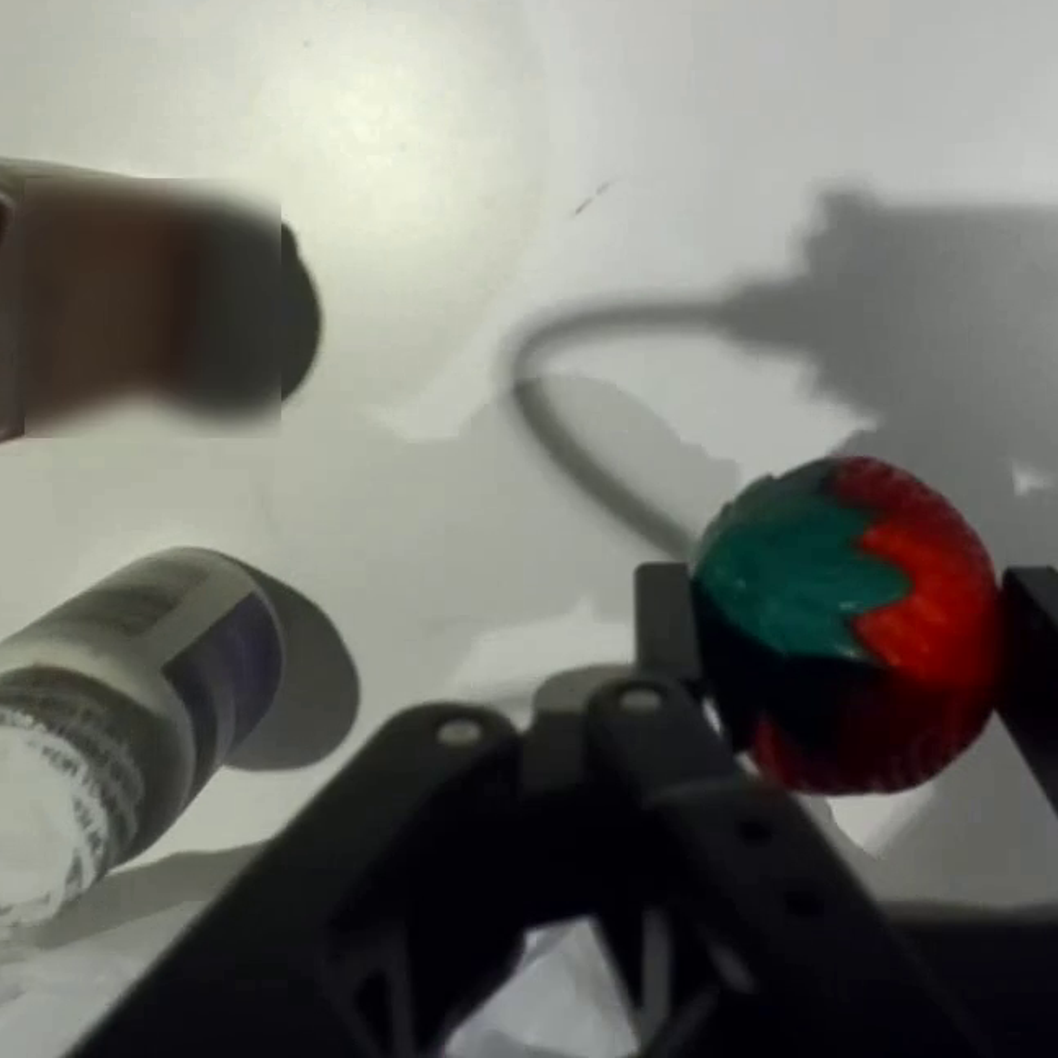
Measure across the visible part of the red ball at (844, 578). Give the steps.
True size: about 4.5 cm
Opposite edges: (837, 459), (858, 793)
Apparent size = sqrt((858 - 837)^2 + (793 - 459)^2) = 335 px
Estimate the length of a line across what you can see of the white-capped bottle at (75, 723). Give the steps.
True size: about 4.5 cm
Opposite edges: (12, 635), (157, 837)
Apparent size = sqrt((157 - 12)^2 + (837 - 635)^2) = 249 px
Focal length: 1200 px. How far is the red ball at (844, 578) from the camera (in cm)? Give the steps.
Depth = focal length * true size / apparent size = 1200 * 4.5 / 335 = 16.1 cm
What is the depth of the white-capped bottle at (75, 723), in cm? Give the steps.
Depth = focal length * true size / apparent size = 1200 * 4.5 / 249 = 21.7 cm
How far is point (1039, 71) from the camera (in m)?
0.248
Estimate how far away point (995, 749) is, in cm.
27.9
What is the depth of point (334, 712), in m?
0.284
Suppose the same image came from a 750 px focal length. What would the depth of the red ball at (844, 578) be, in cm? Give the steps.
Depth = focal length * true size / apparent size = 750 * 4.5 / 335 = 10.1 cm
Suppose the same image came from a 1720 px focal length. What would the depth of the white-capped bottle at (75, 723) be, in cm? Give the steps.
Depth = focal length * true size / apparent size = 1720 * 4.5 / 249 = 31.1 cm
